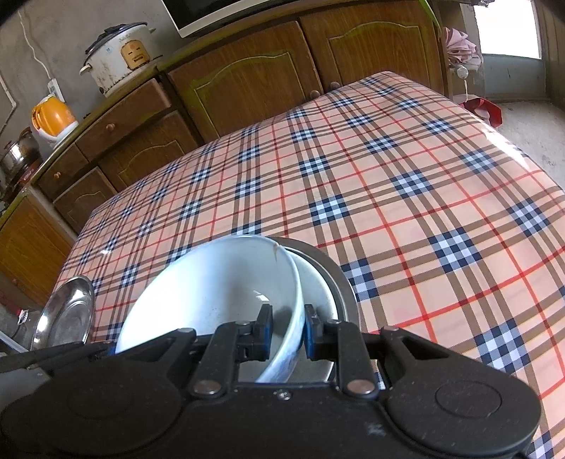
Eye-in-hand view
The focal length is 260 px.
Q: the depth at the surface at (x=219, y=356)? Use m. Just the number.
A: 0.071
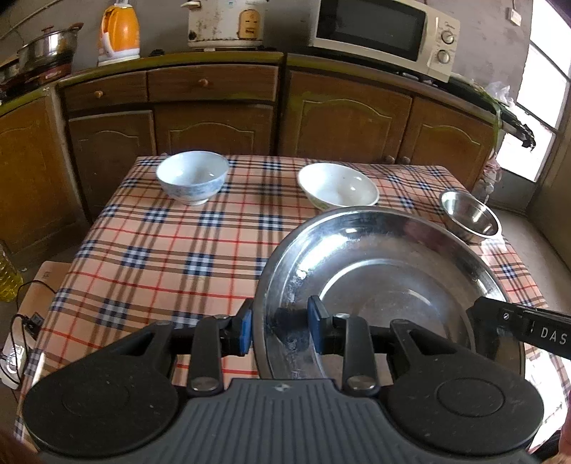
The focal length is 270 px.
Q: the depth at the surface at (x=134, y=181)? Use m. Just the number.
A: 0.492
